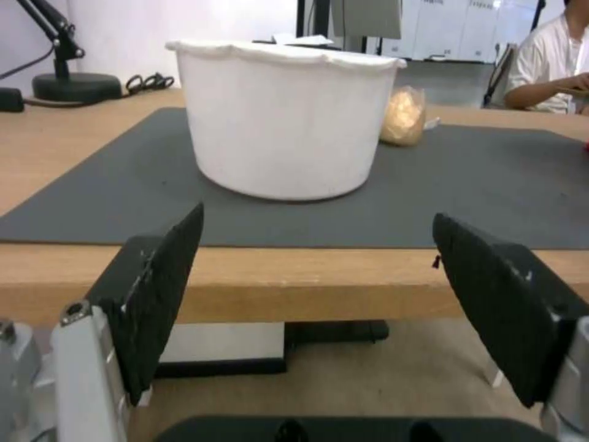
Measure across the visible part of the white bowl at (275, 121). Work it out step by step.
Actual span ~ 18.4 cm
Edge pixels: (187, 112), (378, 132)
Span in the image = sqrt((378 - 187)**2 + (132 - 112)**2) = 192 px
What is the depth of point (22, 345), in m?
0.070
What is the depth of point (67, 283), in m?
0.187
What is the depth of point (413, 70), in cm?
293.9
